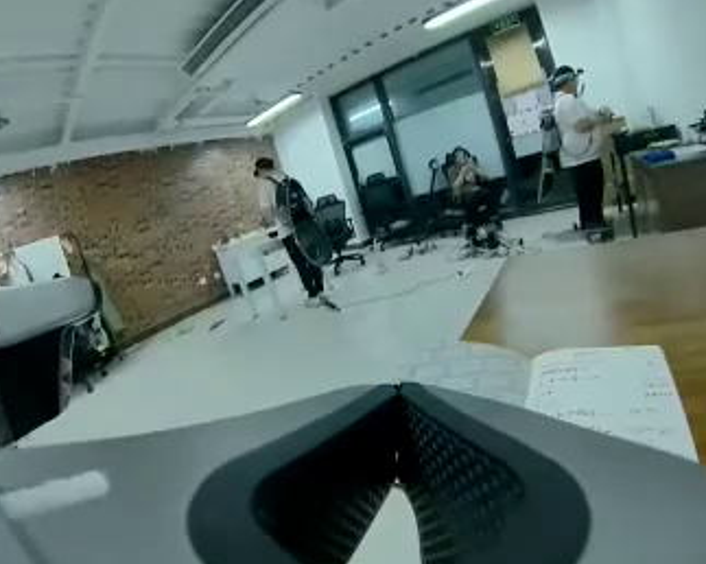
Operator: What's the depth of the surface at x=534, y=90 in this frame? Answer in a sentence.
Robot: The surface at x=534, y=90 appears at a camera distance of 3.11 m.
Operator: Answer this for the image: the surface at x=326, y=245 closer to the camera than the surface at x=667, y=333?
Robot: no
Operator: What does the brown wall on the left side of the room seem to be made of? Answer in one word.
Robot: Brick
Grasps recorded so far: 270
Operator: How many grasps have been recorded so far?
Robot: 270 grasps
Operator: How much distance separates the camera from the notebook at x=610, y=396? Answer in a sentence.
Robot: Seen from the camera, the notebook at x=610, y=396 lies at a depth of 0.25 m.
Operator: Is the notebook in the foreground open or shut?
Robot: The notebook is open.
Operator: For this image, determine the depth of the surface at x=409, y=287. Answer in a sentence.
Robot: The image puts the surface at x=409, y=287 at a depth of 2.89 m.
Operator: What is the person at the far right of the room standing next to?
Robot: The person is standing next to a desk.
